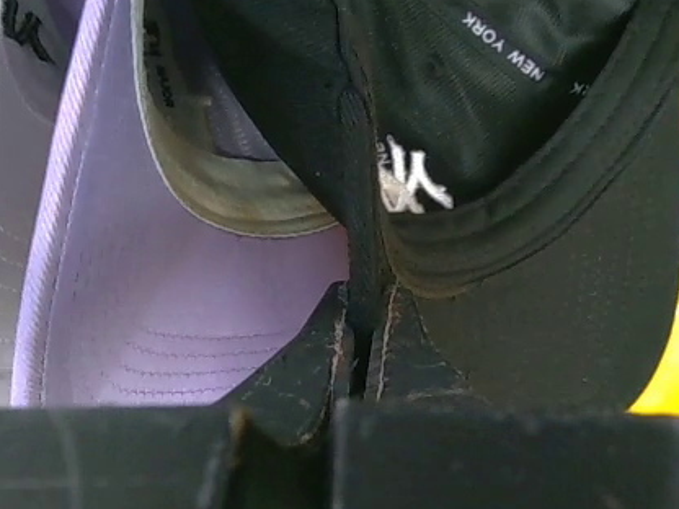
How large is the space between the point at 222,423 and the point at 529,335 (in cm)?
19.3

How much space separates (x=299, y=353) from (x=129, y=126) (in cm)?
5.7

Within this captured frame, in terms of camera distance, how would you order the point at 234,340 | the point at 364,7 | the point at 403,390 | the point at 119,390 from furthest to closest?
the point at 364,7, the point at 234,340, the point at 119,390, the point at 403,390

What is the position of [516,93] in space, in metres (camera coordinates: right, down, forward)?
(0.063, -0.057, 0.221)

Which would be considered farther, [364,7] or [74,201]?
[364,7]

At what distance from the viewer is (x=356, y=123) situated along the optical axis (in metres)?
0.12

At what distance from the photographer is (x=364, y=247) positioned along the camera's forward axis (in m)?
0.12

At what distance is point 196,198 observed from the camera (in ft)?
0.57

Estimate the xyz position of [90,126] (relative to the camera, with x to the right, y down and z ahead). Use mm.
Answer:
(-41, -21, 109)

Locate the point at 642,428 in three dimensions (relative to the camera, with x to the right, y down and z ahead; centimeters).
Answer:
(1.6, 0.9, 3.2)

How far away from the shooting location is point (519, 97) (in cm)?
22.1

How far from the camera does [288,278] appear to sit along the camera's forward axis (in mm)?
206

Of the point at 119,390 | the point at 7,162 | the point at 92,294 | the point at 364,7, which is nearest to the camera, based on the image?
the point at 7,162

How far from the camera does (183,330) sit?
0.573 ft

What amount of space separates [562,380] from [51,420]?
0.21 metres

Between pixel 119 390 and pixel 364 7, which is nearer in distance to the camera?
pixel 119 390

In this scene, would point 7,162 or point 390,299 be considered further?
point 390,299

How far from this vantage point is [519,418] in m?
0.03

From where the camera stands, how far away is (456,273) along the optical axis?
218 millimetres

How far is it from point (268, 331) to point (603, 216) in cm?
12.1

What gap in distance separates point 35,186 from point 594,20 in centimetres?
18.9

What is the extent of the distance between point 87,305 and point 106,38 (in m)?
0.05

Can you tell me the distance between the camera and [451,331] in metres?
0.22
